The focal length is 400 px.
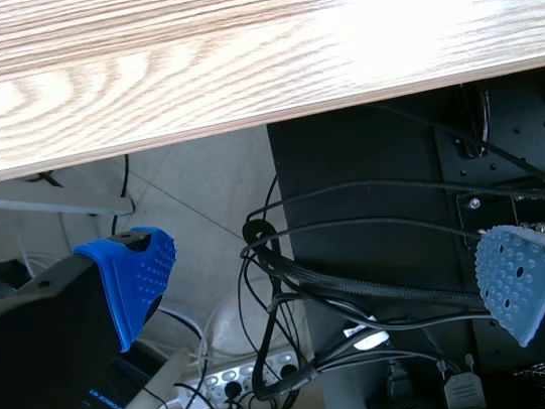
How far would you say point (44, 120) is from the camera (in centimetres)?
16.7

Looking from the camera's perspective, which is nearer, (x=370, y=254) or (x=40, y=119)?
(x=40, y=119)

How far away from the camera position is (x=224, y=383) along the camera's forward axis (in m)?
0.858

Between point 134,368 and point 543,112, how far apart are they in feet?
2.611

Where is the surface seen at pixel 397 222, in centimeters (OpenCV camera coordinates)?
(12.1, 1.7, 37.9)

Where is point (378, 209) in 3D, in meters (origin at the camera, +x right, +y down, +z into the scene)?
(0.104, 0.005, 0.386)

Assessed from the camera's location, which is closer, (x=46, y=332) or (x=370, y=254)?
(x=46, y=332)

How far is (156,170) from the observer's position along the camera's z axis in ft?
2.986

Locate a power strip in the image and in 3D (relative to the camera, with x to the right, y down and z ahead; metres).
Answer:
(242,381), at (-0.067, 0.392, 0.860)

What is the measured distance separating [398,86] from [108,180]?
2.821 feet

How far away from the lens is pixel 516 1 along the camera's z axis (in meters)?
0.162

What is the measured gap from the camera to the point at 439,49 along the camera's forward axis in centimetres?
16.2

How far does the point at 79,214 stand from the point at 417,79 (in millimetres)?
885

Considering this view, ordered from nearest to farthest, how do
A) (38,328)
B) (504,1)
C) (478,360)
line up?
(38,328), (504,1), (478,360)

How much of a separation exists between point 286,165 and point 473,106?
184 millimetres

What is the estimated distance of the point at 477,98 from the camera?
36.0 centimetres

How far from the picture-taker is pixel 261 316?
879 mm

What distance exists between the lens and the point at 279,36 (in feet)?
0.542
